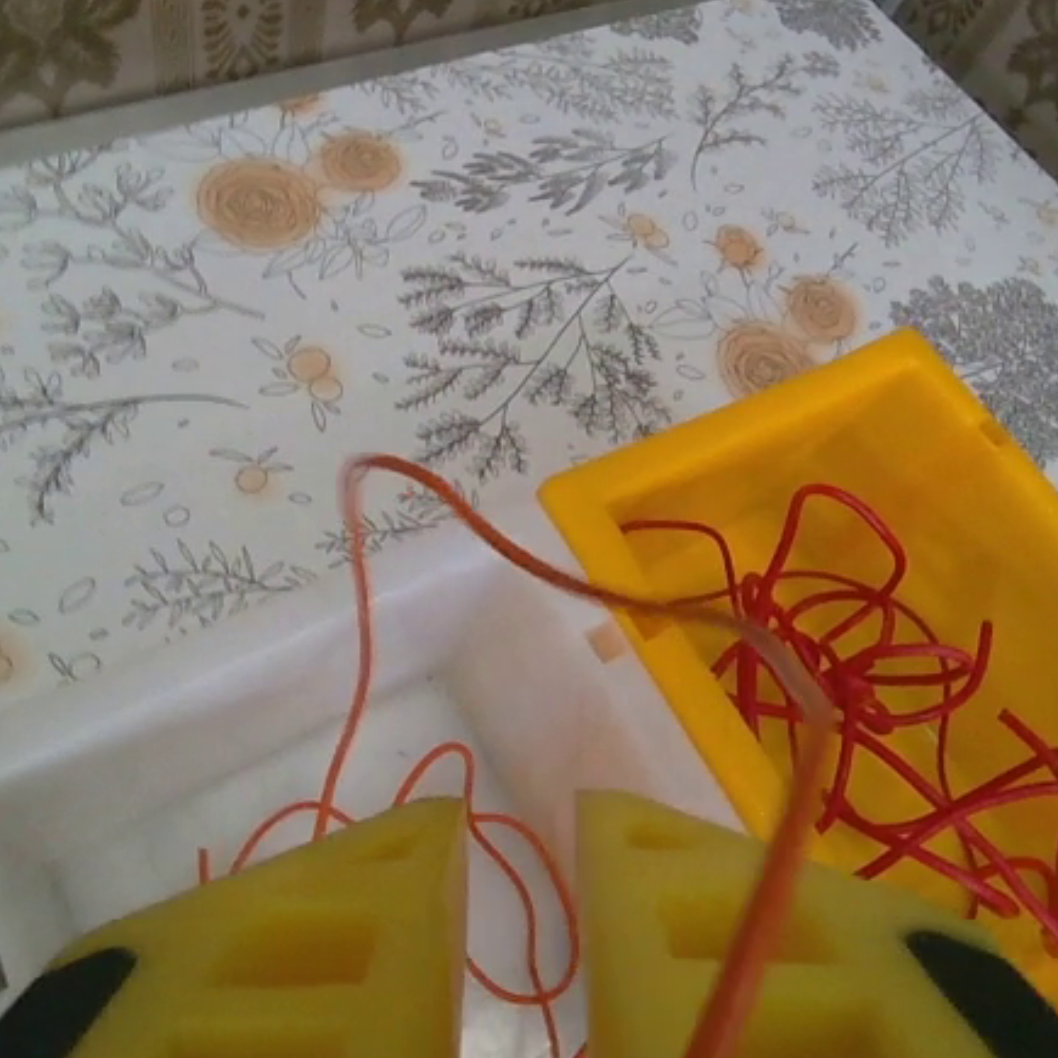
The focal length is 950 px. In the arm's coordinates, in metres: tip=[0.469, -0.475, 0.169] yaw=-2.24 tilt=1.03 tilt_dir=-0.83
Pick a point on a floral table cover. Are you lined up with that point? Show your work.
Floral table cover: at (44, 404)
Where the gripper would land, going straight down: (354, 971)
Offset right in the image: about -0.095 m
Offset up in the image: about 0.138 m
Image right, in the arm's axes = (cos(yaw), sin(yaw)) = (cos(-2.24), sin(-2.24)) = (-0.620, -0.784)
Image up, in the arm's axes = (-sin(yaw), cos(yaw)) = (0.784, -0.620)
Move = offset right * image right + offset up * image up = -0.095 * (-0.620, -0.784) + 0.138 * (0.784, -0.620) = (0.167, -0.011) m
Target = tip + move = (0.469, -0.475) + (0.167, -0.011) = (0.636, -0.486) m
Length of the move = sqrt(0.167^2 + (-0.011)^2) = 0.167 m
Lined up (within 0.02 m)? 0.167 >= 0.02, so no
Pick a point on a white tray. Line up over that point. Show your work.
White tray: at (57, 818)
Where the gripper would land, going straight down: (354, 971)
Offset right in the image: about -0.060 m
Offset up in the image: about 0.019 m
Image right, in the arm's axes = (cos(yaw), sin(yaw)) = (cos(-2.24), sin(-2.24)) = (-0.620, -0.784)
Image up, in the arm's axes = (-sin(yaw), cos(yaw)) = (0.784, -0.620)
Move = offset right * image right + offset up * image up = -0.060 * (-0.620, -0.784) + 0.019 * (0.784, -0.620) = (0.052, 0.035) m
Target = tip + move = (0.469, -0.475) + (0.052, 0.035) = (0.521, -0.440) m
Length of the move = sqrt(0.052^2 + 0.035^2) = 0.063 m
Lined up before moving (within 0.02 m)? 0.063 >= 0.02, so no
